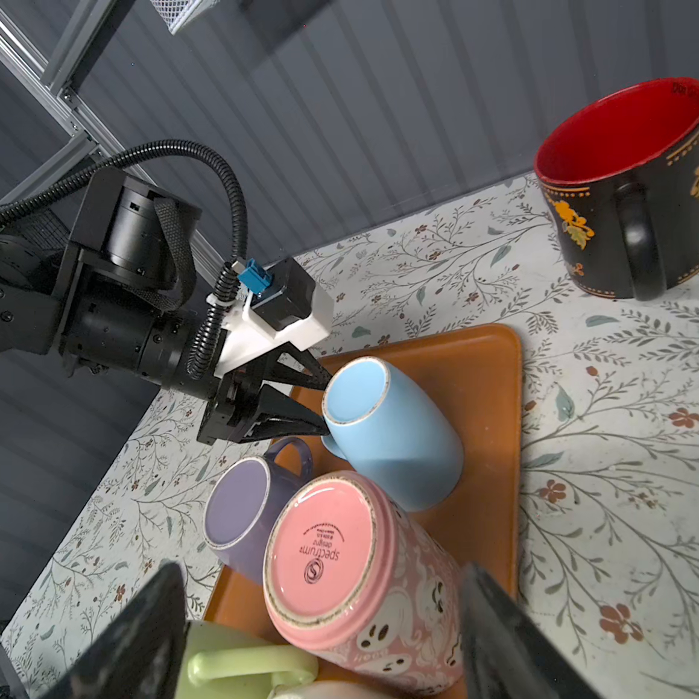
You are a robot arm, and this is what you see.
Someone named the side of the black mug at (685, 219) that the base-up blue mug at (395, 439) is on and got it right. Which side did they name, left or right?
Left
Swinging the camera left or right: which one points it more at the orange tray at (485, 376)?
Right
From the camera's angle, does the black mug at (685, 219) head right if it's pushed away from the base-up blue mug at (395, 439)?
Yes
